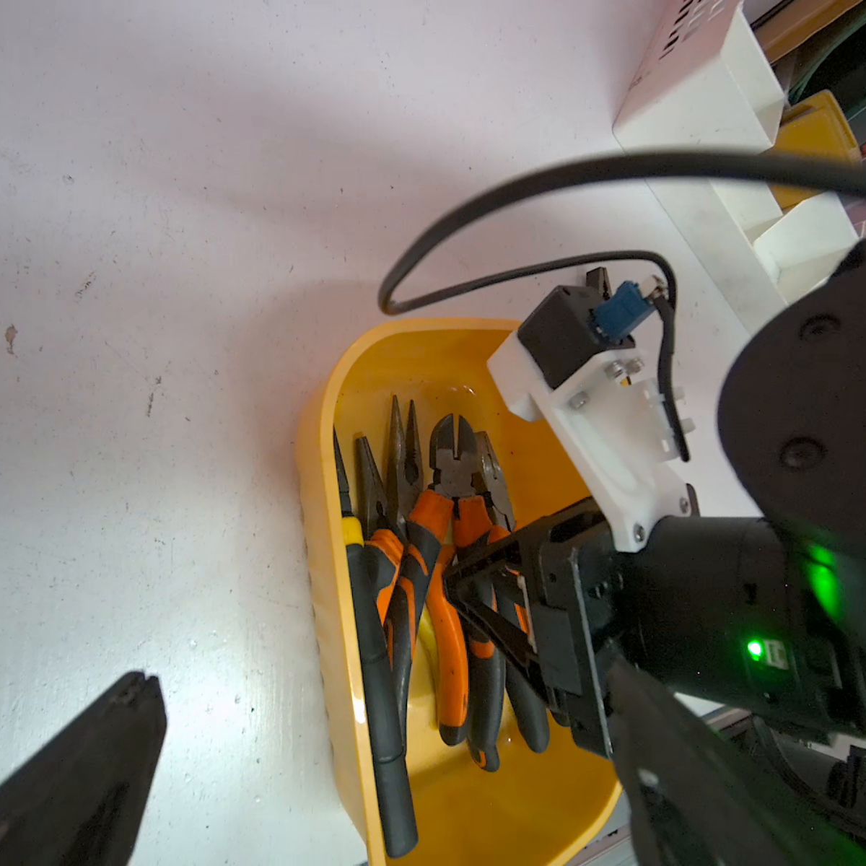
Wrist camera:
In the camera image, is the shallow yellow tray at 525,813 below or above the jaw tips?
In the camera image, the shallow yellow tray at 525,813 is below the jaw tips.
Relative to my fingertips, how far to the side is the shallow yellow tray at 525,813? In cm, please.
Something like 7.4 cm right.
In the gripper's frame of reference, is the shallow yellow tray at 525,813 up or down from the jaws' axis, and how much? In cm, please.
That's 18.9 cm down, gripper frame.
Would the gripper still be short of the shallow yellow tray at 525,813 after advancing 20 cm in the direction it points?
no
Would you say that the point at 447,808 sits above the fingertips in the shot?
No.
